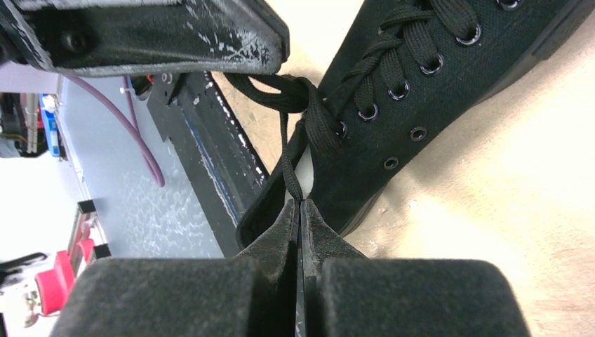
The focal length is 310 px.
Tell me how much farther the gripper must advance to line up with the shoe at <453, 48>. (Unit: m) 0.031 meters
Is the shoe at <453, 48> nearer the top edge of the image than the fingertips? Yes
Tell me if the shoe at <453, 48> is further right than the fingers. Yes
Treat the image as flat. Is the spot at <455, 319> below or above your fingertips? Below
